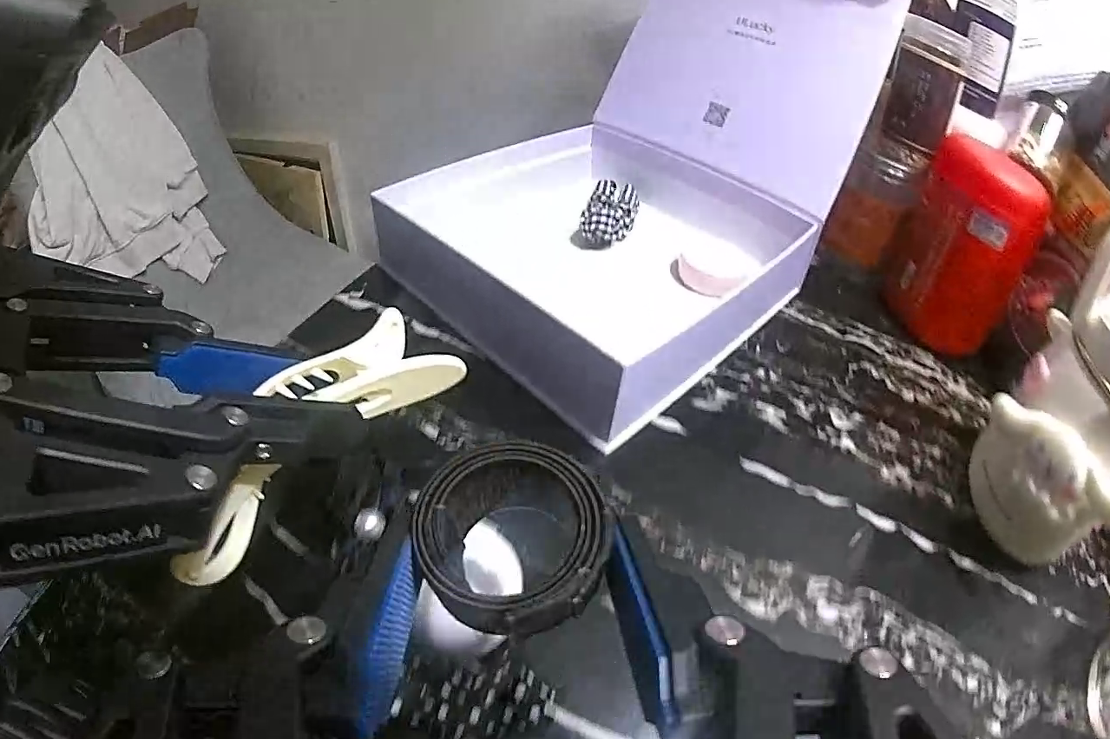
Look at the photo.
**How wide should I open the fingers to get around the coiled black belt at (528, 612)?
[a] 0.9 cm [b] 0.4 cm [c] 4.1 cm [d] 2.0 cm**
[c]

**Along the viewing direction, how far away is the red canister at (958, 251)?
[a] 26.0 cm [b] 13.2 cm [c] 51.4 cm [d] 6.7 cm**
[a]

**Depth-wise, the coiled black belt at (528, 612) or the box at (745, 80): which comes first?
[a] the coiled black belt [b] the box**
[a]

